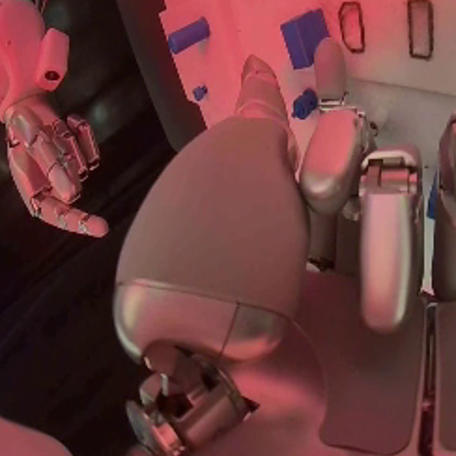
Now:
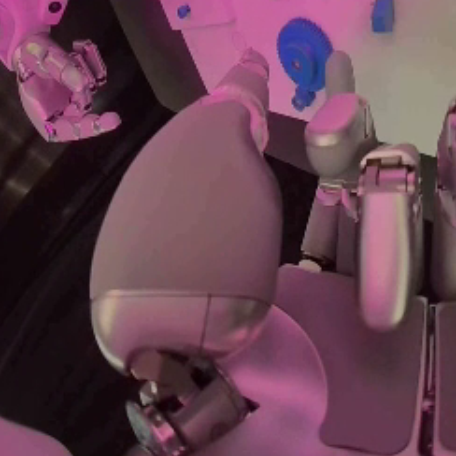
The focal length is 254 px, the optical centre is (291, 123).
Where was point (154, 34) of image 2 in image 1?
[169, 90]
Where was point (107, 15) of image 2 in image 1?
[126, 41]
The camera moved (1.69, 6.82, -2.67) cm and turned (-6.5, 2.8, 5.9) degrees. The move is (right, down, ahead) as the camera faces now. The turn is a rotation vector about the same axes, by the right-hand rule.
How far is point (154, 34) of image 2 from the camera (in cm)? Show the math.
Same point in image 1: (169, 90)
Lens distortion: too large to triangulate
Estimated depth ≈ 44.8 cm
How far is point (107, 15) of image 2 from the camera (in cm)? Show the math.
Same point in image 1: (126, 41)
Lens distortion: too large to triangulate
Estimated depth ≈ 91.2 cm
